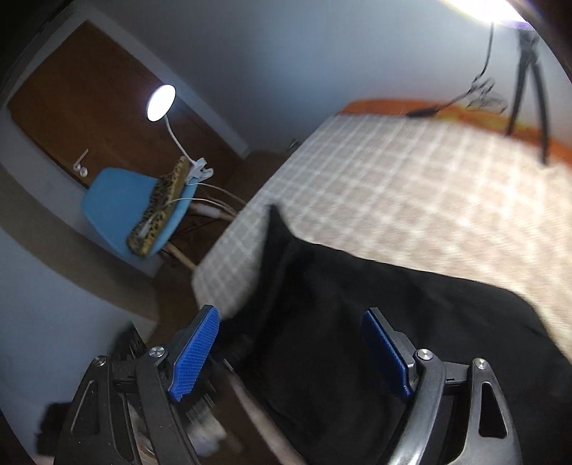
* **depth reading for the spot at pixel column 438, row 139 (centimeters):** 25
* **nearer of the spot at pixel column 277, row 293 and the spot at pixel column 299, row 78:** spot at pixel column 277, row 293
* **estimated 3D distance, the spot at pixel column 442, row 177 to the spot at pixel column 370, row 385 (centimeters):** 26
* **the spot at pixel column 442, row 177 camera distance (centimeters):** 23
